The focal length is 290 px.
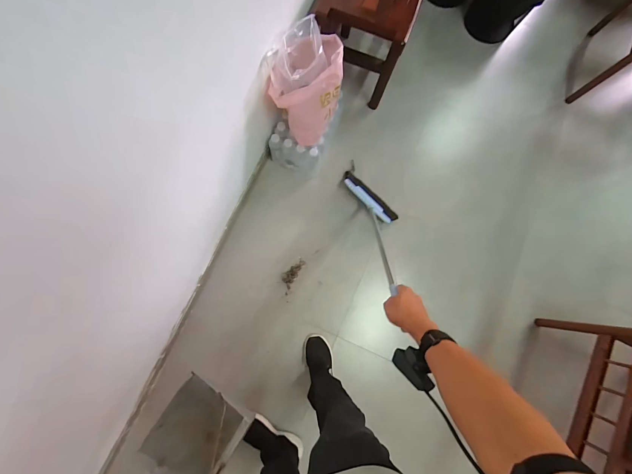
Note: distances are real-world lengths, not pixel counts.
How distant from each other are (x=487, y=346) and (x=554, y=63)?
4.217 ft

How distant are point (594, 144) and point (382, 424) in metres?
1.562

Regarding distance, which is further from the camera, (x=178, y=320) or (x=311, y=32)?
(x=178, y=320)

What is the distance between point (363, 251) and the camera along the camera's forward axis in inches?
50.20

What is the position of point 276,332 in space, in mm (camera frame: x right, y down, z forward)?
(-164, 395, 1198)

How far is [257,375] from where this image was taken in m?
1.158

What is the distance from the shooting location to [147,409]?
3.546 feet

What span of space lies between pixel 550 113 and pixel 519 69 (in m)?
0.247

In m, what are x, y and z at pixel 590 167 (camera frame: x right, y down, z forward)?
(1.285, -0.323, 1.440)

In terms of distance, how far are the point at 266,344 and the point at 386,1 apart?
51.21 inches

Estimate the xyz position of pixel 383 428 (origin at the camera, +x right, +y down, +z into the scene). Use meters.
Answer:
(0.240, 0.687, 1.054)

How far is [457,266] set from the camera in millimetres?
1316

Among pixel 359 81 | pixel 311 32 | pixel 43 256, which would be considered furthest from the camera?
pixel 359 81

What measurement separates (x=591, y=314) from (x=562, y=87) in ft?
3.450

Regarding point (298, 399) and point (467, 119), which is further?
point (467, 119)

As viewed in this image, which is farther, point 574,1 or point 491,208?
point 574,1

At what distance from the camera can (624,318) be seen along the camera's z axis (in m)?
1.343

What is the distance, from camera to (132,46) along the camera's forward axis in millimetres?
586

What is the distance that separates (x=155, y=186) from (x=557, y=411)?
5.343 ft

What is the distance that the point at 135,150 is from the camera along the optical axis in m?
0.655

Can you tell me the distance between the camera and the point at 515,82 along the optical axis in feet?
4.537

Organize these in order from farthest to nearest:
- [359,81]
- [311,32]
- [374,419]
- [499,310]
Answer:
1. [359,81]
2. [499,310]
3. [374,419]
4. [311,32]

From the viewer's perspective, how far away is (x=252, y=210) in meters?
1.250
